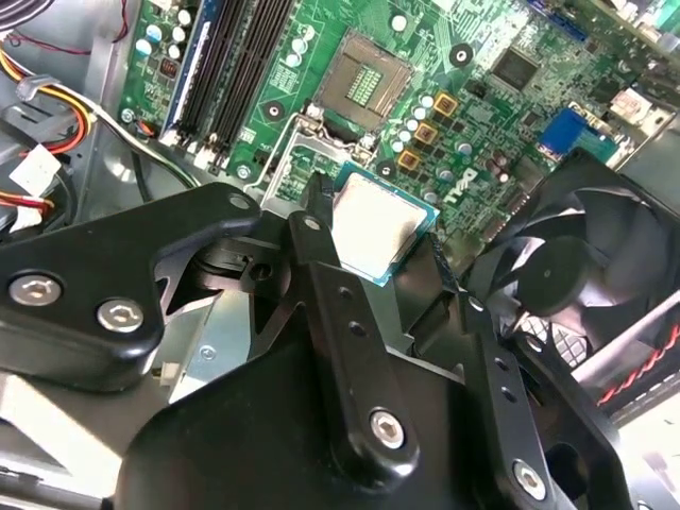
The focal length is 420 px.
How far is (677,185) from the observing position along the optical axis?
0.183m

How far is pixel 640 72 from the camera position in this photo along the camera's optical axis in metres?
0.215

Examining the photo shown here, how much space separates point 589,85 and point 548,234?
0.302 ft

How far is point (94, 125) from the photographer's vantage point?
0.825 ft

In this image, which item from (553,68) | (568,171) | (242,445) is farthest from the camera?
(553,68)

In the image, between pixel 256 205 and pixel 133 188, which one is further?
pixel 133 188

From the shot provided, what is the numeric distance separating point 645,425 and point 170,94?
0.266 meters

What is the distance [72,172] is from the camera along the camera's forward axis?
26.9 cm

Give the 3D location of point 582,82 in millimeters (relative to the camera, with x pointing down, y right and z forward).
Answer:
(-93, 133, 227)

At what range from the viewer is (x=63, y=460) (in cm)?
6.0

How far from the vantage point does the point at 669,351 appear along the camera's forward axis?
13.5 centimetres

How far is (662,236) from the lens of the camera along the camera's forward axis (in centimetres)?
14.3

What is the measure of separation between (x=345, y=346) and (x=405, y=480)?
0.075 feet

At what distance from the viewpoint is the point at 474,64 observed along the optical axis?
224 millimetres

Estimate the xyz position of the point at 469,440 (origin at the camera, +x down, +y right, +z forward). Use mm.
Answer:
(35, 24, 78)

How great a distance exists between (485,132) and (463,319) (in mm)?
168

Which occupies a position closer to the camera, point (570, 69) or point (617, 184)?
point (617, 184)
